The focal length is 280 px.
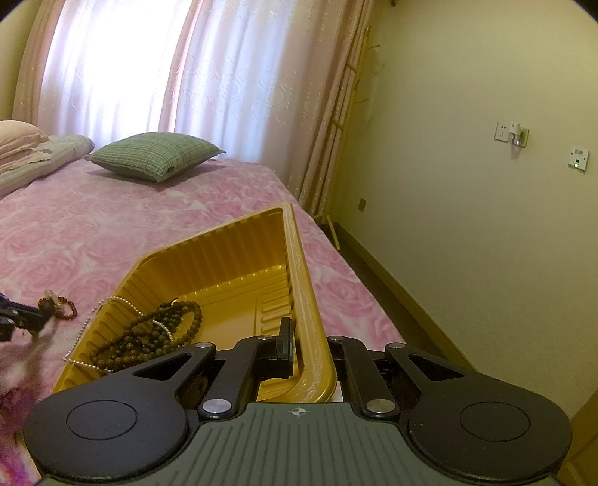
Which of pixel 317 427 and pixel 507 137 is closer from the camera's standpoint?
pixel 317 427

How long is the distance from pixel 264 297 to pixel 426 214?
136.2 centimetres

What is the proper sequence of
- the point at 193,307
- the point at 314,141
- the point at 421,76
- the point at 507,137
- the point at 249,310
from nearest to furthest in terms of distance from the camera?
the point at 249,310
the point at 193,307
the point at 507,137
the point at 421,76
the point at 314,141

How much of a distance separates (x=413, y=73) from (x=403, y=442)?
6.329ft

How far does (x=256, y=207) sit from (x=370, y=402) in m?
0.693

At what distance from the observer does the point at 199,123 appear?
1.638 meters

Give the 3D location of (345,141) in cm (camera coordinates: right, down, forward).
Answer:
(34.4, -86.5, 194.3)

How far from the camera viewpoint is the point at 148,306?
29.0 cm

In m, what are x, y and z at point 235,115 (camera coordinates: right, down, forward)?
(-0.436, -0.964, 1.694)

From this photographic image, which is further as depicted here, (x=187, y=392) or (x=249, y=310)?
(x=249, y=310)

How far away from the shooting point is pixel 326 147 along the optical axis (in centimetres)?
193.4

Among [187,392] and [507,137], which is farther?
[507,137]

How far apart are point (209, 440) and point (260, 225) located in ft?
0.903

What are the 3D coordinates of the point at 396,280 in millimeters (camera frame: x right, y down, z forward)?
(584, 138, 1608)

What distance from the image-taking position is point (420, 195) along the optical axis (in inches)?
56.27

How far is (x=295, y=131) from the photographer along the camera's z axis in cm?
185.6

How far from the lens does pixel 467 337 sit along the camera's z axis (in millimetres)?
1077

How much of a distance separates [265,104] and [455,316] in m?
1.742

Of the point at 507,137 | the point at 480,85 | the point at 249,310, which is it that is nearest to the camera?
the point at 249,310

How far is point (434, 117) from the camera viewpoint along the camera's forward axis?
4.180ft

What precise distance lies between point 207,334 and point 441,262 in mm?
1312

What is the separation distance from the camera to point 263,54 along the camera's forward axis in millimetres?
1527

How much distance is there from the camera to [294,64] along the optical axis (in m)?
1.602
